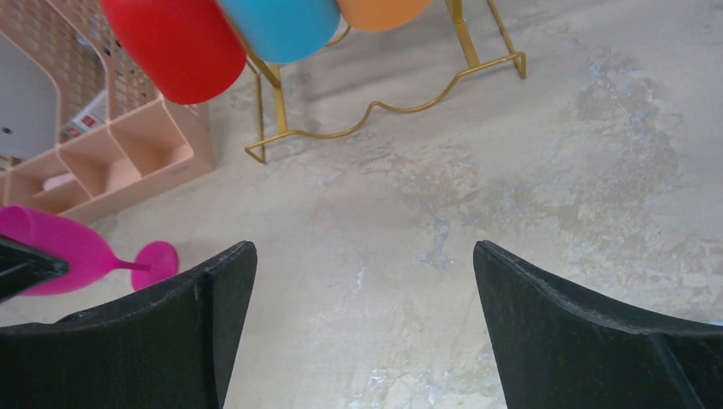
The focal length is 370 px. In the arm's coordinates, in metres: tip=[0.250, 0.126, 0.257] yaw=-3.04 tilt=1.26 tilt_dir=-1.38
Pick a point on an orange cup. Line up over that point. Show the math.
Orange cup: at (384, 19)
Going straight down, the gripper lands at: (433, 307)
Offset right in the image ≈ -0.005 m
Offset up in the image ≈ 0.198 m
Image right, in the arm's axes = (cos(yaw), sin(yaw)) = (cos(-3.04), sin(-3.04)) = (-0.995, -0.101)
Image up, in the arm's axes = (-sin(yaw), cos(yaw)) = (0.101, -0.995)
Move = offset right · image right + offset up · image up = -0.005 · (-0.995, -0.101) + 0.198 · (0.101, -0.995) = (0.025, -0.197) m
Target = tip + move = (0.250, 0.126) + (0.025, -0.197) = (0.275, -0.071) m
Length of the move = √(0.025² + (-0.197)²) = 0.199 m
Lined up already (within 0.02 m)? 0.199 ≥ 0.02, so no
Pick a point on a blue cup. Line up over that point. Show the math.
Blue cup: at (287, 27)
Going straight down, the gripper lands at: (433, 307)
Offset right in the image ≈ -0.073 m
Offset up in the image ≈ 0.183 m
Image right, in the arm's axes = (cos(yaw), sin(yaw)) = (cos(-3.04), sin(-3.04)) = (-0.995, -0.101)
Image up, in the arm's axes = (-sin(yaw), cos(yaw)) = (0.101, -0.995)
Move = offset right · image right + offset up · image up = -0.073 · (-0.995, -0.101) + 0.183 · (0.101, -0.995) = (0.091, -0.175) m
Target = tip + move = (0.250, 0.126) + (0.091, -0.175) = (0.341, -0.049) m
Length of the move = √(0.091² + (-0.175)²) = 0.197 m
Lined up already (within 0.02 m)? 0.197 ≥ 0.02, so no
